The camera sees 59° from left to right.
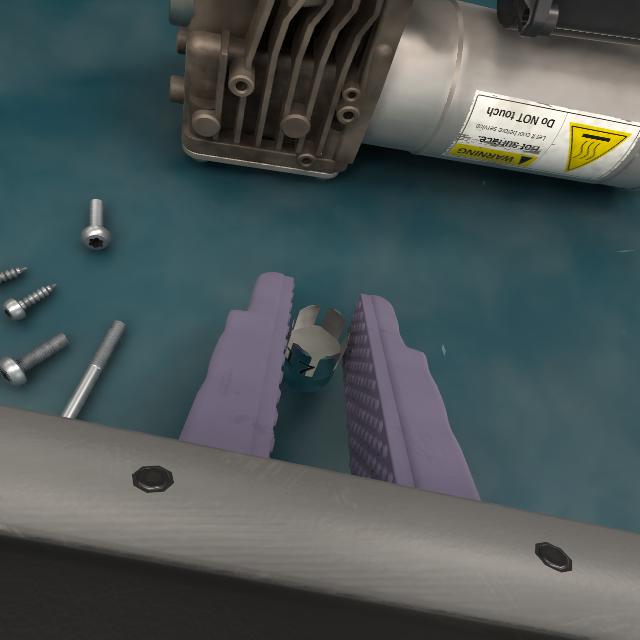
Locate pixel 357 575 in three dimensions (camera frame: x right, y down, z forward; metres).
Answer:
(0.004, 0.027, 0.061)

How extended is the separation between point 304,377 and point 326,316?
0.067 feet

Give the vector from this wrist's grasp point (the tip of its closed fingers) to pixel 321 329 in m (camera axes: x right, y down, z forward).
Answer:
(0.001, 0.004, -0.001)

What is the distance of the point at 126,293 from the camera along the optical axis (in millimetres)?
209

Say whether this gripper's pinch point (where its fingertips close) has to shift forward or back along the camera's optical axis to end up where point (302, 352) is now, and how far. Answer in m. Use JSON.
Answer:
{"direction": "back", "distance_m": 0.021}

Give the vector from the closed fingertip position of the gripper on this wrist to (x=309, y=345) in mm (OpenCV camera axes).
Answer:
(-3, 9, -5)

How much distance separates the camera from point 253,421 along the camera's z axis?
10.0 cm

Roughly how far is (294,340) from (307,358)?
0.02m

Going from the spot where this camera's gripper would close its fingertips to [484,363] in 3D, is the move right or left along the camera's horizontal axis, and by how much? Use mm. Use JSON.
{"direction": "right", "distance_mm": 66}

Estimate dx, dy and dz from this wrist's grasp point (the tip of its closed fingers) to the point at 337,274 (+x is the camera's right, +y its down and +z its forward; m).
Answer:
(0.008, -0.018, 0.045)

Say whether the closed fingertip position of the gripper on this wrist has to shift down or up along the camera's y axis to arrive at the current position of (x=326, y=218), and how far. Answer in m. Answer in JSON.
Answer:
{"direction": "up", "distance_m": 0.043}

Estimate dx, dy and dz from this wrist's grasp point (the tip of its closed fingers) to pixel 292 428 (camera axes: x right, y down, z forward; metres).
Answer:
(-0.009, 0.038, 0.010)

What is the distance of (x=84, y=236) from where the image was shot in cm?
20.8

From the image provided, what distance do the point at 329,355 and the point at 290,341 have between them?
0.066 feet

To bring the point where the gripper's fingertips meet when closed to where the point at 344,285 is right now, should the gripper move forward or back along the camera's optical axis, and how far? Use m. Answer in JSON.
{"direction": "forward", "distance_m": 0.043}

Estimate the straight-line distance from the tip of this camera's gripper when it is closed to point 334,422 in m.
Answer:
0.04

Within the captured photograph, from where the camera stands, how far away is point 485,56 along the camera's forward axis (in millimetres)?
216

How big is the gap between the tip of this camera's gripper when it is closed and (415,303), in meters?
0.06

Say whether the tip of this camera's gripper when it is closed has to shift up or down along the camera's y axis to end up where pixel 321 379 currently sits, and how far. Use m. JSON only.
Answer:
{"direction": "down", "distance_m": 0.020}

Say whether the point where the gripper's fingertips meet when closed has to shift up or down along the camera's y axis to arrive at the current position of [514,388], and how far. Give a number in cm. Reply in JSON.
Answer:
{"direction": "down", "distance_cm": 2.7}
